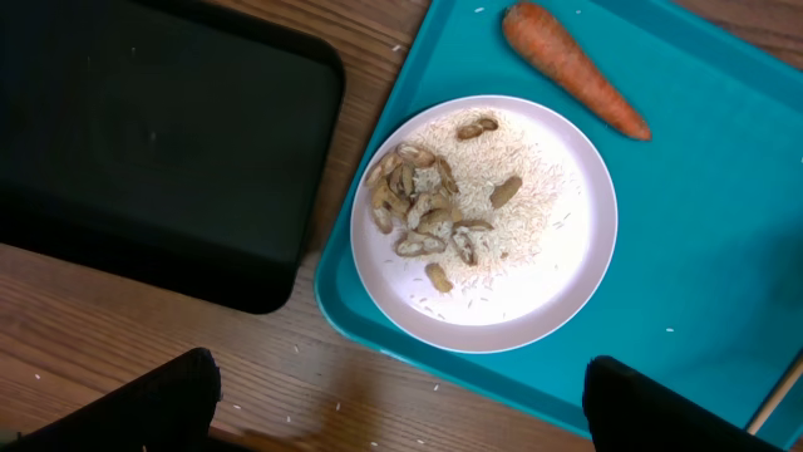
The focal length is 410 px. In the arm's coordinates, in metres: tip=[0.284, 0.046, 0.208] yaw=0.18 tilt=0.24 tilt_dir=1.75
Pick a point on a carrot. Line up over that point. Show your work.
Carrot: pixel (542, 42)
Going straight down, the gripper lands at: (401, 216)
Error right in the picture ≈ 0.086 m
Error up in the picture ≈ 0.113 m
Picture right, in the arm's axes = (cos(yaw), sin(yaw)) = (cos(0.18), sin(0.18)) = (0.984, 0.179)
Picture up, in the arm's axes = (-sin(yaw), cos(yaw)) = (-0.179, 0.984)
Move = error right × picture right + error up × picture up = 0.086 × (0.984, 0.179) + 0.113 × (-0.179, 0.984) = (0.064, 0.127) m
Goal = tip + move = (0.284, 0.046) + (0.064, 0.127) = (0.348, 0.173) m
Distance to move = √(0.064² + 0.127²) = 0.142 m
Lined up before moving (within 0.02 m)? 0.142 ≥ 0.02, so no
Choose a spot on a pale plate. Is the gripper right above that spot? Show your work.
Pale plate: pixel (542, 295)
Going straight down, the gripper lands at: (401, 216)
Error right in the picture ≈ 0.109 m
Error up in the picture ≈ -0.062 m
Picture right, in the arm's axes = (cos(yaw), sin(yaw)) = (cos(0.18), sin(0.18)) = (0.984, 0.179)
Picture up, in the arm's axes = (-sin(yaw), cos(yaw)) = (-0.179, 0.984)
Move = error right × picture right + error up × picture up = 0.109 × (0.984, 0.179) + (-0.062) × (-0.179, 0.984) = (0.118, -0.041) m
Goal = tip + move = (0.284, 0.046) + (0.118, -0.041) = (0.402, 0.005) m
Distance to move = √(0.118² + (-0.041)²) = 0.125 m
Lined up (within 0.02 m)? 0.125 ≥ 0.02, so no
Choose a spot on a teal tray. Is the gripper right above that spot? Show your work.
Teal tray: pixel (704, 278)
Going straight down, the gripper lands at: (401, 216)
Error right in the picture ≈ 0.235 m
Error up in the picture ≈ -0.049 m
Picture right, in the arm's axes = (cos(yaw), sin(yaw)) = (cos(0.18), sin(0.18)) = (0.984, 0.179)
Picture up, in the arm's axes = (-sin(yaw), cos(yaw)) = (-0.179, 0.984)
Move = error right × picture right + error up × picture up = 0.235 × (0.984, 0.179) + (-0.049) × (-0.179, 0.984) = (0.240, -0.006) m
Goal = tip + move = (0.284, 0.046) + (0.240, -0.006) = (0.524, 0.040) m
Distance to move = √(0.240² + (-0.006)²) = 0.240 m
Lined up (within 0.02 m)? 0.240 ≥ 0.02, so no
